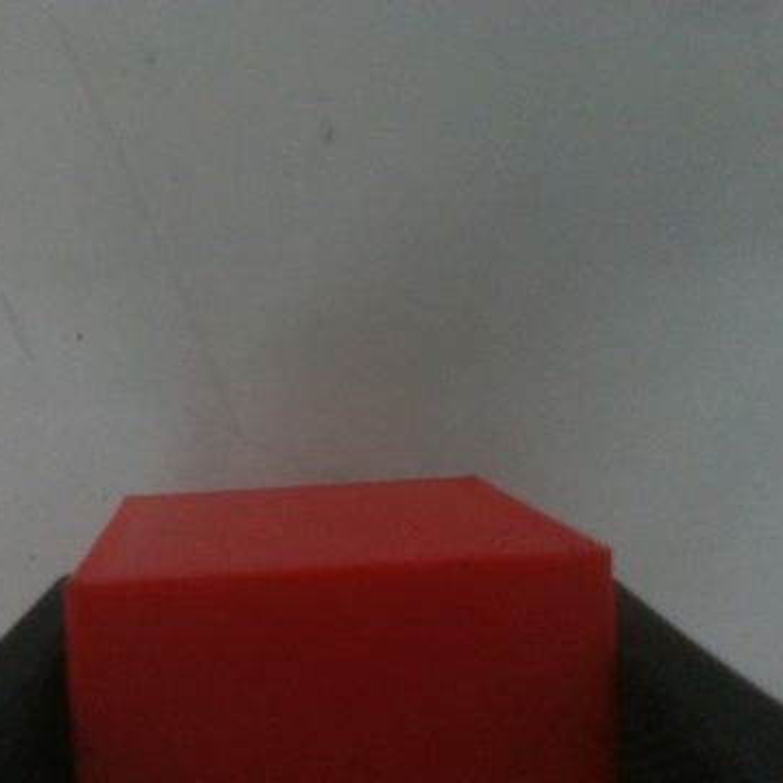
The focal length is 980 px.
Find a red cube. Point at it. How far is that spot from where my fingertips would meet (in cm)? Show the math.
Where the fingertips would meet: pixel (332, 648), depth: about 11.9 cm
Red cube: pixel (351, 631), depth: about 9.6 cm
Forward = object depth - fingertip depth = 9.6 - 11.9 = -2.3 cm
Right of the fingertips: about 0.1 cm
Down from the fingertips: about -0.8 cm
Distance = sqrt(forward^2 + right^2 + down^2) = sqrt((-2.3)^2 + 0.1^2 + (-0.8)^2) = 2.4 cm
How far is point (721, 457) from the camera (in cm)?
17.2
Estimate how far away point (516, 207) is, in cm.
16.6
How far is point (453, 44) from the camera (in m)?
0.164
